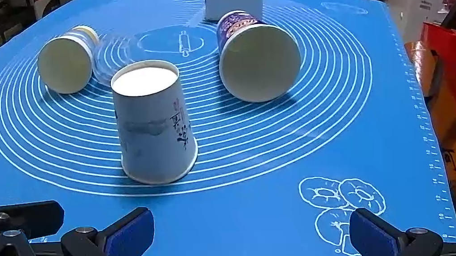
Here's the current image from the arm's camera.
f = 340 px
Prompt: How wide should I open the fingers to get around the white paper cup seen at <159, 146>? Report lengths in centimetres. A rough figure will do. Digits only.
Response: 5

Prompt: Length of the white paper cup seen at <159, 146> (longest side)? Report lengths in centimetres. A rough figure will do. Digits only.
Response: 10

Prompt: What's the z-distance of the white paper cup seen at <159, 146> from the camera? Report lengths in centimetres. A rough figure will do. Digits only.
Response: 24

